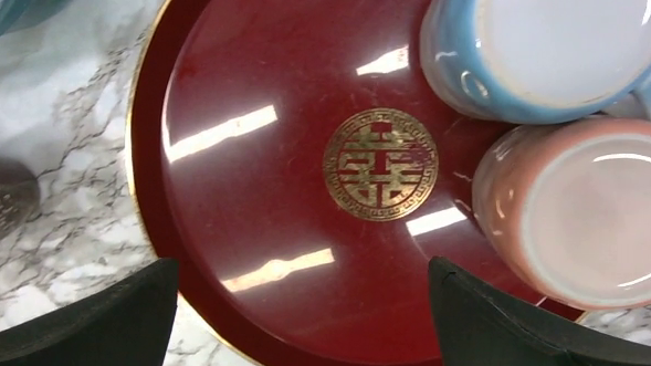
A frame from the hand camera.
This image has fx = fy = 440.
### Looking at this image, which object is farther from the gripper's fingertips: the red plate at (295, 140) or the pink mug at (573, 198)?
red plate

### Along the horizontal axis, is the gripper to the left of the blue mug at (541, 33)? (yes/no)
yes

### The pink mug at (573, 198) stays where it is. Does the blue mug at (541, 33) need to move up or down in the image to get there?
down

### i need to know: does the blue mug at (541, 33) go farther from the camera or closer to the camera when it's moved to the red plate at (295, 140)?
farther

